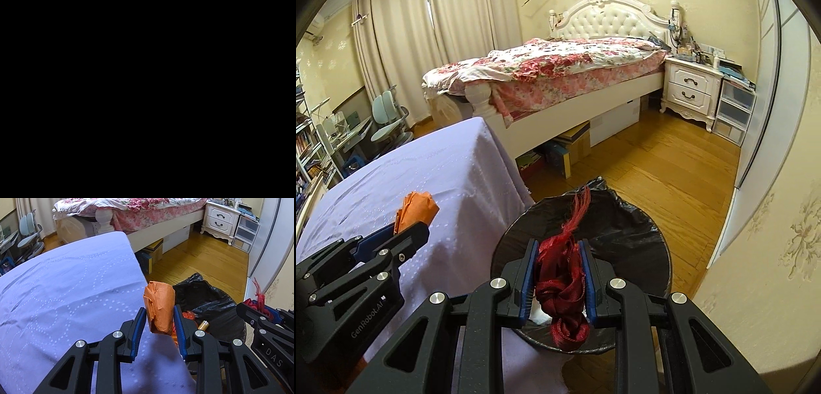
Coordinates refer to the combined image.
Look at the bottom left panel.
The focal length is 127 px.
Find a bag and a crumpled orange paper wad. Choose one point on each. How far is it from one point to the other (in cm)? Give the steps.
Bag: pixel (209, 301), depth ≈ 38.5 cm
Crumpled orange paper wad: pixel (159, 308), depth ≈ 11.0 cm
Offset across the image ≈ 17.2 cm
Depth offset = 38.5 - 11.0 = 27.5 cm
Distance = √(offset across the image² + depth offset²) = √(17.2² + 27.5²) = 32.4 cm
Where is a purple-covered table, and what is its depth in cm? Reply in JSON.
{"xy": [65, 297], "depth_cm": 17.3}
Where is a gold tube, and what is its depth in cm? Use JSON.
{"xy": [203, 324], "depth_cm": 34.4}
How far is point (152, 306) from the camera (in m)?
0.112
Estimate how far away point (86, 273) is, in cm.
21.8
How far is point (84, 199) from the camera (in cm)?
95.9
